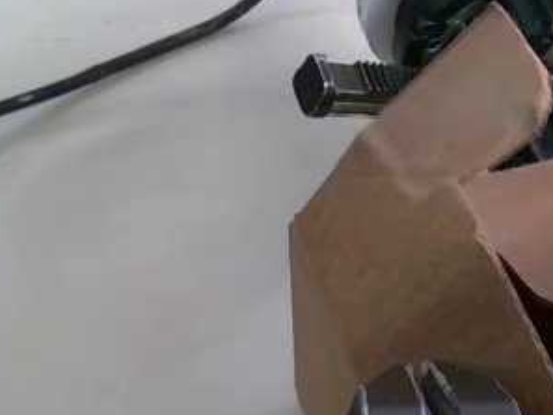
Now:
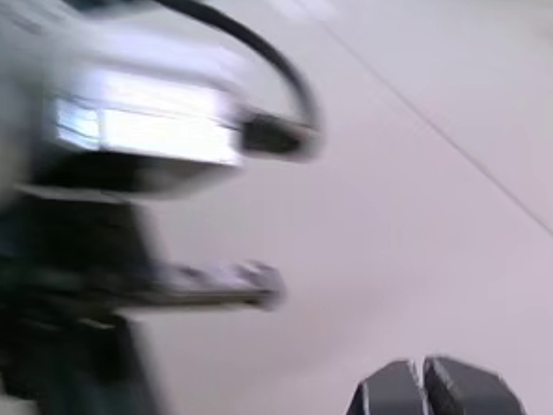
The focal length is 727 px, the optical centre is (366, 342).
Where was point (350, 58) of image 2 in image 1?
out of view
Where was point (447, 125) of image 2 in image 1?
out of view
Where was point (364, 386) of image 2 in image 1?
on the gripper
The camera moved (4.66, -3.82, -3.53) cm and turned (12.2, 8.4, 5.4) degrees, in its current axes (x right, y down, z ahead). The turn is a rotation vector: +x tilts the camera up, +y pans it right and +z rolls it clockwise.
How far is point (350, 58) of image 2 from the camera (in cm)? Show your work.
Match in image 1: out of view, so can't triangulate
Depth ≈ 54.0 cm
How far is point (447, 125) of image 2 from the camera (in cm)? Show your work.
Match in image 1: out of view, so can't triangulate
Depth ≈ 47.8 cm
